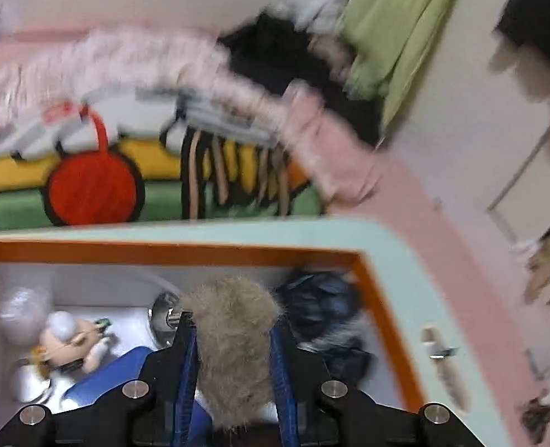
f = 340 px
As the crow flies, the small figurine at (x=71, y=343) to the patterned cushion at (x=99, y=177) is 151 mm.
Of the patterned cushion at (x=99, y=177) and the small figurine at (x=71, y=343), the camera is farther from the patterned cushion.
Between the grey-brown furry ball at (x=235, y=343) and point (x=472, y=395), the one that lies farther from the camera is point (x=472, y=395).
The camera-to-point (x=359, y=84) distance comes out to 1197 mm.
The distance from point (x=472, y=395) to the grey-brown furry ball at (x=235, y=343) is 314 mm.
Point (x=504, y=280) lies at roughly 931 mm from the camera.
